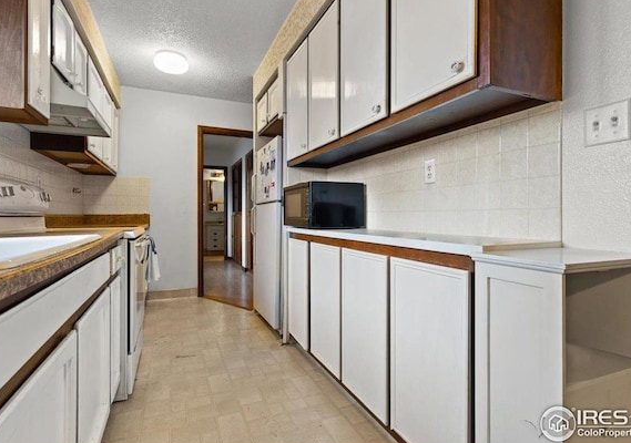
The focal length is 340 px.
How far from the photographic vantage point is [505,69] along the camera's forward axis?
1.02 metres

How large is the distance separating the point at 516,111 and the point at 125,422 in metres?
2.09

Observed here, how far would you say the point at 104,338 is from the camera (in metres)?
1.37

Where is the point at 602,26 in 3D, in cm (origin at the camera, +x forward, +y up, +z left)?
(102, 59, -86)

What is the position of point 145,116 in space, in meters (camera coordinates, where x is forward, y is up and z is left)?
(3.94, 1.19, 1.93)

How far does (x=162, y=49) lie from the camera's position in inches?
120

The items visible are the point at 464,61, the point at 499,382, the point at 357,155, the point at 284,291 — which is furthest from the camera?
the point at 284,291

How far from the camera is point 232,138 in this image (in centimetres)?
619

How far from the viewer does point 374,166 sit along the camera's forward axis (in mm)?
2082

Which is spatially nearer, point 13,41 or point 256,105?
point 13,41

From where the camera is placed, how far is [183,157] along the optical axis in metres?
4.10

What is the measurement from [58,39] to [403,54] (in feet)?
5.99

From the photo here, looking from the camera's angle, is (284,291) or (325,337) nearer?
(325,337)

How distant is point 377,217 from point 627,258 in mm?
1289

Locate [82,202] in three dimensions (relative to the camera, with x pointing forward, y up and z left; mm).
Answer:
(3687, 205, 2484)

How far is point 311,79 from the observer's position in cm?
221

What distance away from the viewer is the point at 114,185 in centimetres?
381

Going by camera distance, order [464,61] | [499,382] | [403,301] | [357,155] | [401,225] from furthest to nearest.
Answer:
[357,155] > [401,225] > [403,301] > [464,61] > [499,382]

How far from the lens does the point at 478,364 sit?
0.93 meters

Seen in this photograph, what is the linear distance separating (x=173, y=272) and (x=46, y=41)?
284cm

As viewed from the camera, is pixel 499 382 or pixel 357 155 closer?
pixel 499 382

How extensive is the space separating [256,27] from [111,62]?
156 cm

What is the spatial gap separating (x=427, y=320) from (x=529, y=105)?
824 mm
